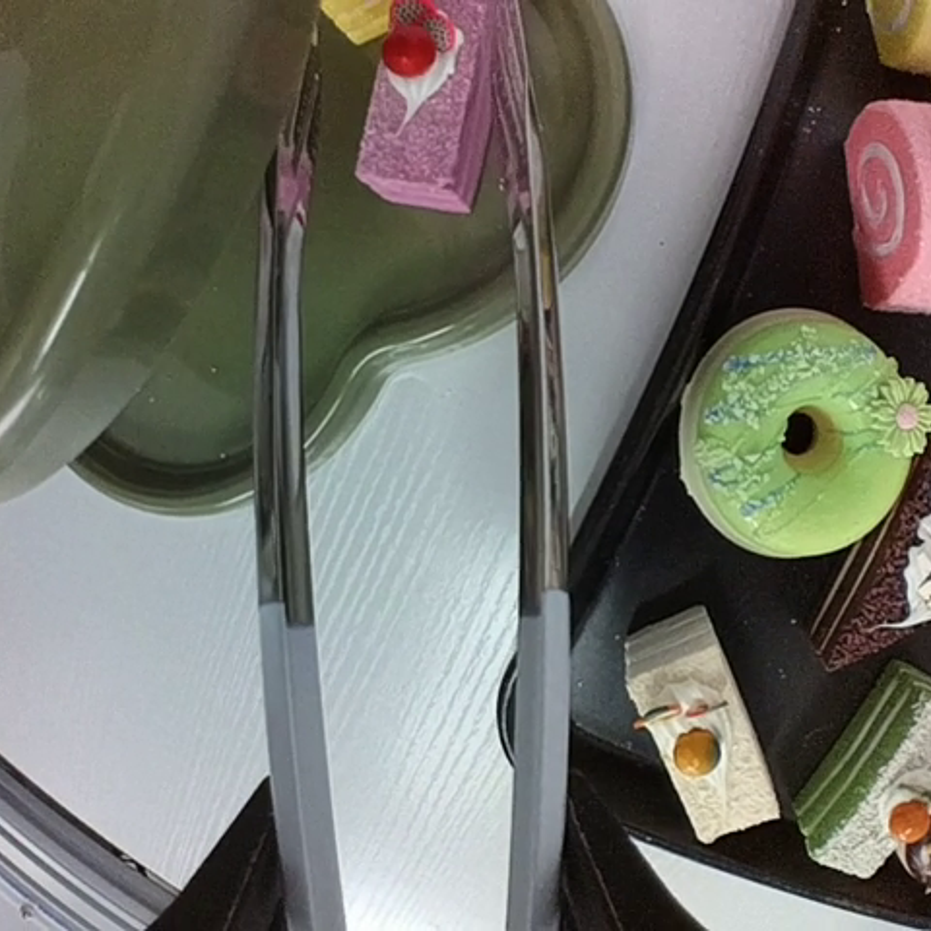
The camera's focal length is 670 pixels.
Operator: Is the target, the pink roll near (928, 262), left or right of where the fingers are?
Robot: Looks like right.
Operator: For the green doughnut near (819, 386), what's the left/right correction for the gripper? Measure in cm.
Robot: About 10.0 cm right, I think.
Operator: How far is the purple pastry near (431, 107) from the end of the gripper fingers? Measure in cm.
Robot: 15.8 cm away.
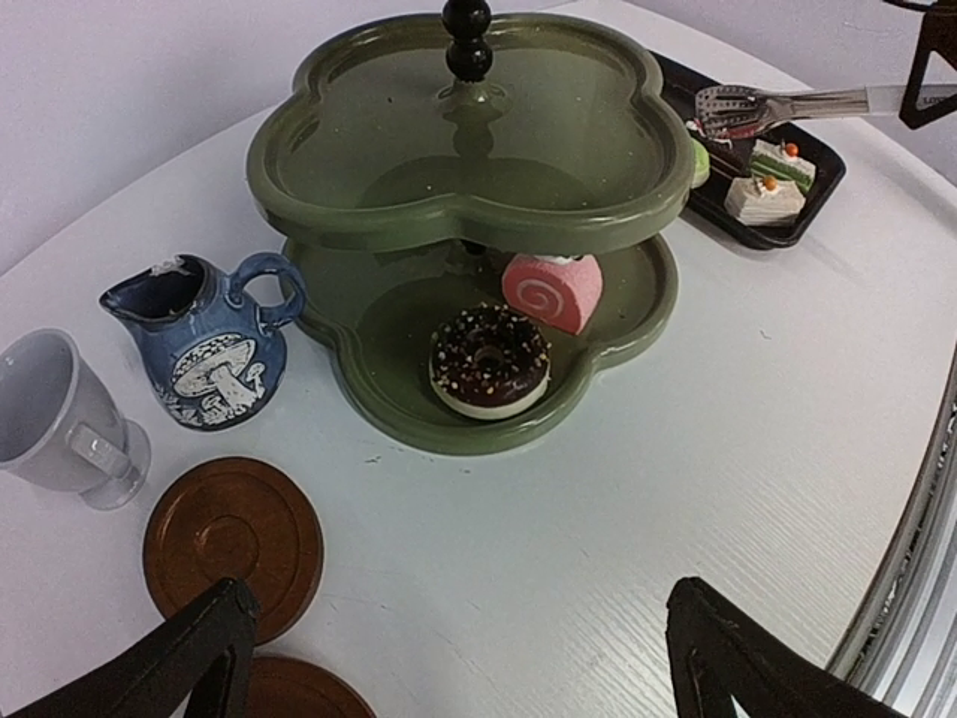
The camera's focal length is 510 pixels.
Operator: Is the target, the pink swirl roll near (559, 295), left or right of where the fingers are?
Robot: Looks like right.
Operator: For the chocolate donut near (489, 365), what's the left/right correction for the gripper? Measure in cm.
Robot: About 1.4 cm right, I think.
